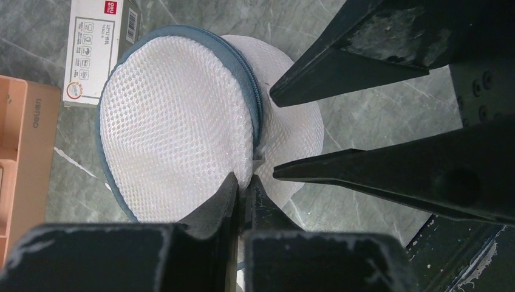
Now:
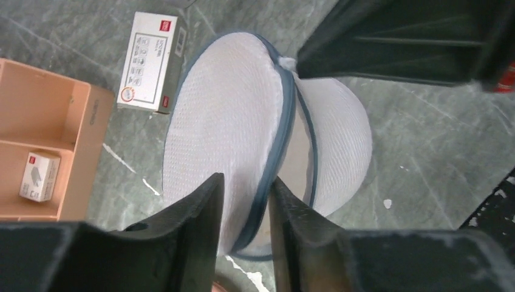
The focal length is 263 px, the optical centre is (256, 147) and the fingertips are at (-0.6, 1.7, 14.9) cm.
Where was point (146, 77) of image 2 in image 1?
[94, 69]
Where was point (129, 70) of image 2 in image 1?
[73, 61]
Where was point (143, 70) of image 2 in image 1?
[90, 61]
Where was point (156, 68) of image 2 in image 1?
[106, 58]
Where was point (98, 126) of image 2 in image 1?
[44, 128]
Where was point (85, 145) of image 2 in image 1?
[30, 150]
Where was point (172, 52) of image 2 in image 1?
[122, 38]
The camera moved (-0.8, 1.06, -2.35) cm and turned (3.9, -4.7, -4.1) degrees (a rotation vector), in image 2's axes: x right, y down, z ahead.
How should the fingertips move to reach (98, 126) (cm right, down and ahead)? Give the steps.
Same point in image 1: (44, 128)
Lens distortion: small
Corrected for the turn = (44, 128) rotated by (-3.9, 4.7, 4.1) degrees = (79, 133)
Shift in x = 79 - 98 = -19 px
Pixels from centre = 79 - 256 = -177 px
Depth = (focal length * move right - pixels from centre * move ahead) / shift = (263 * (-0.8) - (-177) * (-2.35)) / (-19) = (-210.4 - 415.95) / (-19) = -626.35 / (-19) = 33.0 cm
Right of the camera: about -20.2 cm
Down from the camera: about -2.7 cm
Offset = (right, down, depth) - fingertips = (-20.2, -2.7, 33.0) - (-0.6, 1.7, 14.9) = (-19.6, -4.4, 18.1) cm
Between the fingers? no
